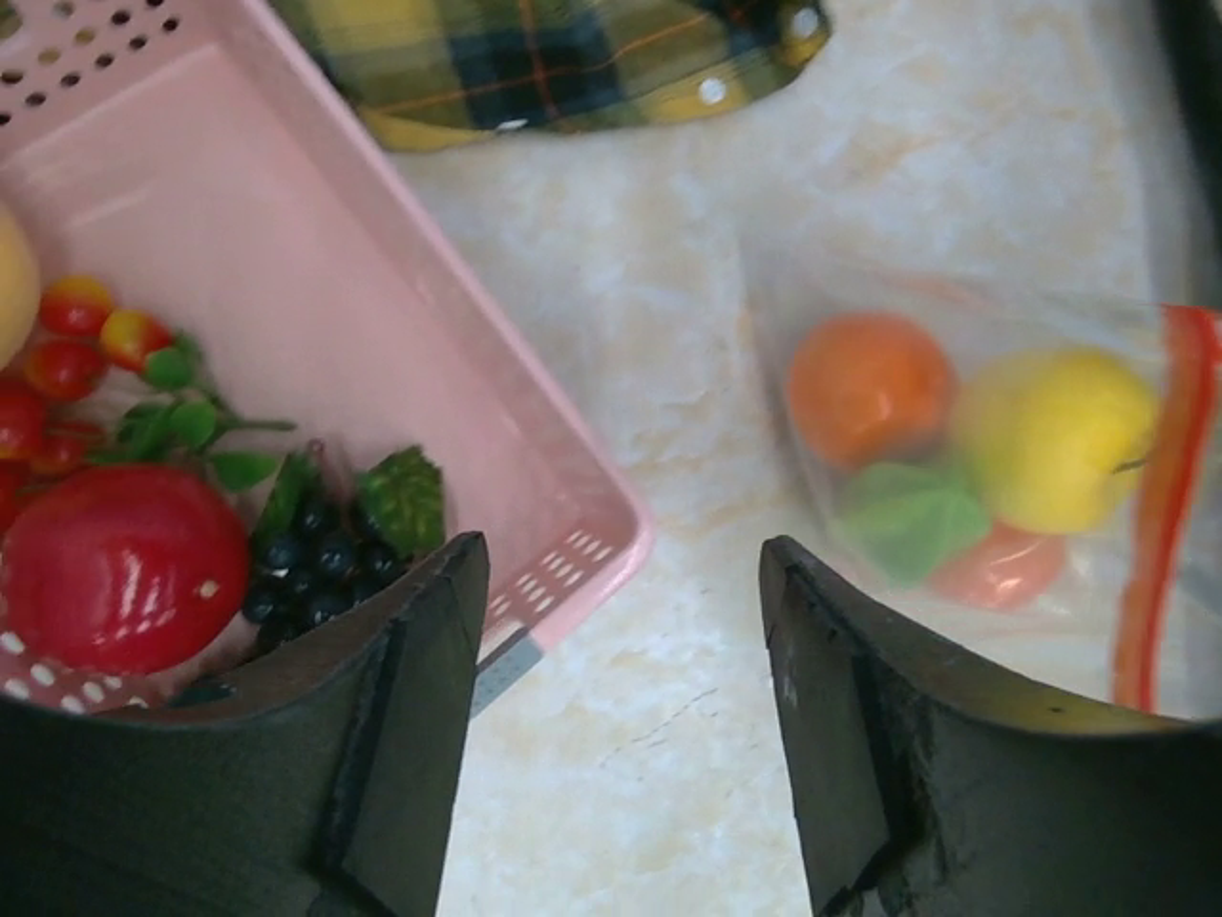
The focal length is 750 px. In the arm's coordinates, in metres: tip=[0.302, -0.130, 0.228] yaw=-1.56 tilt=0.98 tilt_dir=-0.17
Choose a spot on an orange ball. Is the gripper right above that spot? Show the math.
Orange ball: pixel (871, 377)
Spot straight below the gripper: (517, 536)
Error right in the picture ≈ 0.148 m
Error up in the picture ≈ 0.071 m
Picture right, in the arm's axes = (cos(yaw), sin(yaw)) = (cos(-1.56), sin(-1.56)) = (0.011, -1.000)
Picture up, in the arm's axes = (-sin(yaw), cos(yaw)) = (1.000, 0.011)
Move = error right × picture right + error up × picture up = 0.148 × (0.011, -1.000) + 0.071 × (1.000, 0.011) = (0.073, -0.147) m
New position = tip + move = (0.302, -0.130) + (0.073, -0.147) = (0.375, -0.277) m
Length of the move = √(0.073² + (-0.147)²) = 0.164 m
Lined up (within 0.02 m)? 0.164 ≥ 0.02, so no
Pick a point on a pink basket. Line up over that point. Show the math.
Pink basket: pixel (184, 163)
Spot straight below the gripper: (517, 536)
Error right in the picture ≈ -0.146 m
Error up in the picture ≈ 0.160 m
Picture right, in the arm's axes = (cos(yaw), sin(yaw)) = (cos(-1.56), sin(-1.56)) = (0.011, -1.000)
Picture up, in the arm's axes = (-sin(yaw), cos(yaw)) = (1.000, 0.011)
Move = error right × picture right + error up × picture up = -0.146 × (0.011, -1.000) + 0.160 × (1.000, 0.011) = (0.158, 0.148) m
New position = tip + move = (0.302, -0.130) + (0.158, 0.148) = (0.460, 0.018) m
Length of the move = √(0.158² + 0.148²) = 0.216 m
Lined up before moving (within 0.02 m)? 0.216 ≥ 0.02, so no
